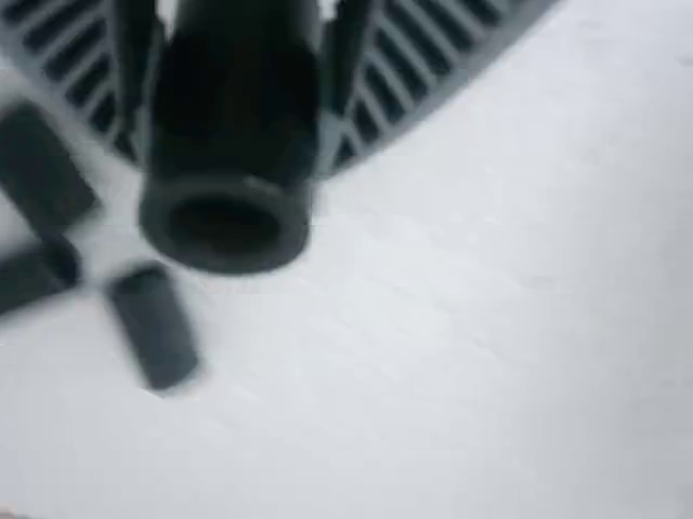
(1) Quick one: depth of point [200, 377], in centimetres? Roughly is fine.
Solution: Around 25 cm.
